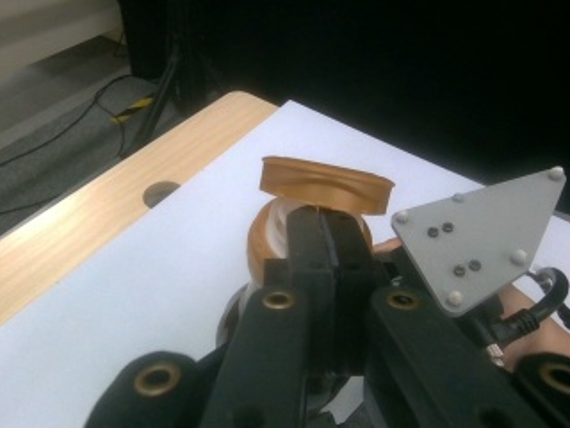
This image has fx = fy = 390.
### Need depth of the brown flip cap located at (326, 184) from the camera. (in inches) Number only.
4.2

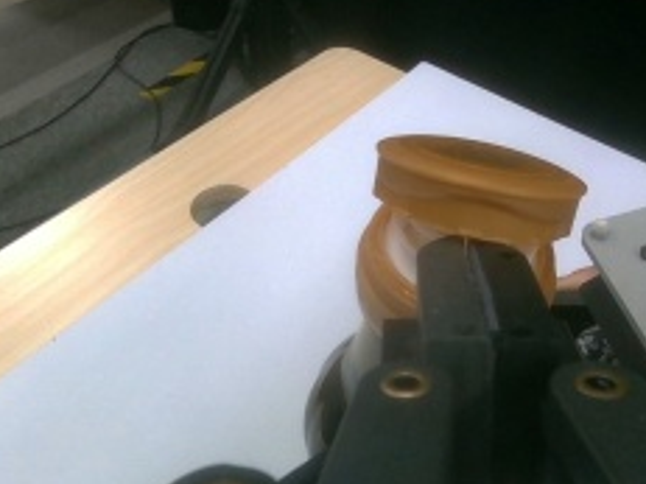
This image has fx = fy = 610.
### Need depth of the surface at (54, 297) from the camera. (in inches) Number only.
16.7

